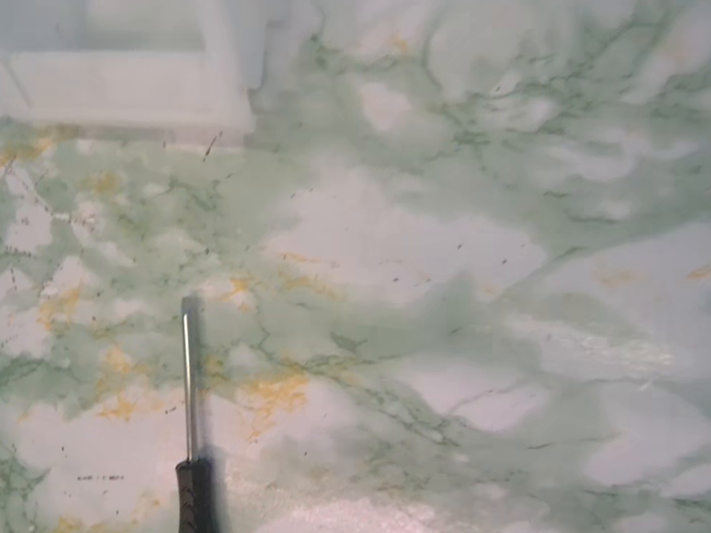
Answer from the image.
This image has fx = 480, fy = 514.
[request] I'd like the distance from the camera to the screwdriver at <194, 491>.
[reply] The camera is 19.8 centimetres from the screwdriver at <194, 491>.
[request] Guess how far the table at <543, 335> is from the lens.
[reply] It's 19.4 centimetres away.
[request] Is the separation between the spot at <587, 134> and the camera under 40 centimetres? Return a boolean.
[reply] true
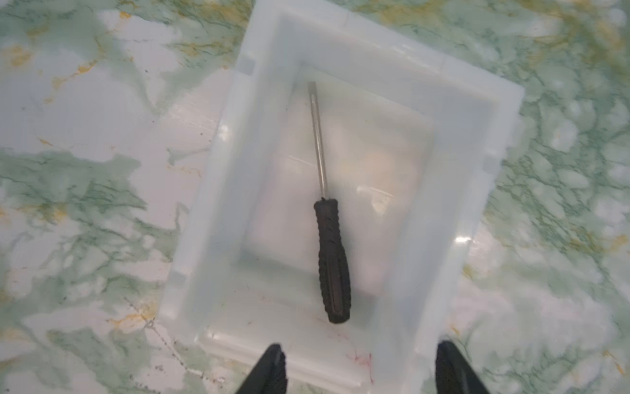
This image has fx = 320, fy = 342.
[request] I'd like the distance from the camera to the screwdriver at <330, 246>.
[reply] The camera is 20.1 centimetres from the screwdriver at <330, 246>.
[request] Guess how far the bin at <207, 206> is from the lens.
[reply] It's 13.6 centimetres away.
[request] Is the separation between the spot at <488, 111> and the camera under 10 centimetres? Return a boolean.
[reply] false
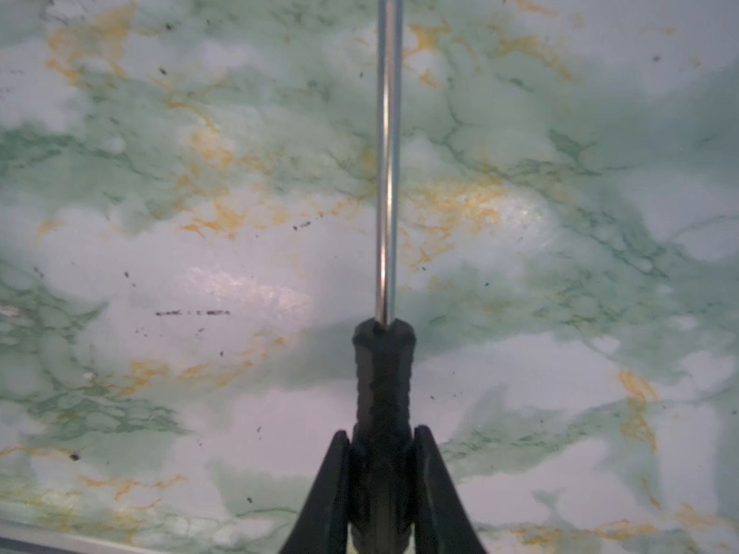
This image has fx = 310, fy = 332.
[request] I'd like the distance from the camera to the spot at <48, 162>.
[reply] The camera is 10.2 centimetres from the spot at <48, 162>.
[request] Guess how far the screwdriver at <382, 379> is from the lens.
[reply] It's 7.5 centimetres away.
[request] Is the separation between the spot at <20, 185> and the camera under 20 centimetres? Return a boolean.
[reply] true
